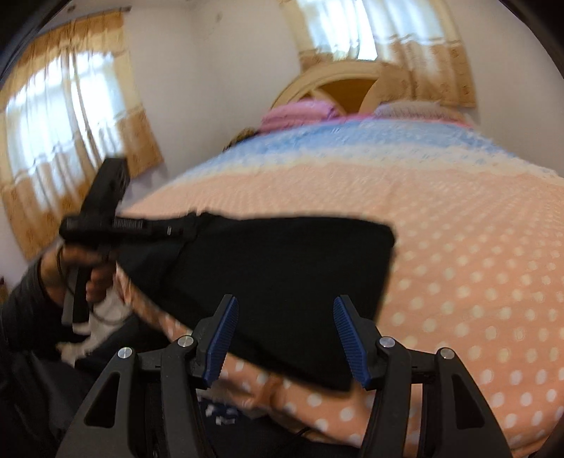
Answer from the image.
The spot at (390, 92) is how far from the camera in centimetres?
125cm
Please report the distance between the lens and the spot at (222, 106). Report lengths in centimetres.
212cm
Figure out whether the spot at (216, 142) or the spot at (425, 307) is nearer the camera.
The spot at (425, 307)
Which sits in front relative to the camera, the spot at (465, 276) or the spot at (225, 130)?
The spot at (465, 276)
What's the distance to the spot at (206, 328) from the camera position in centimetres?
8cm
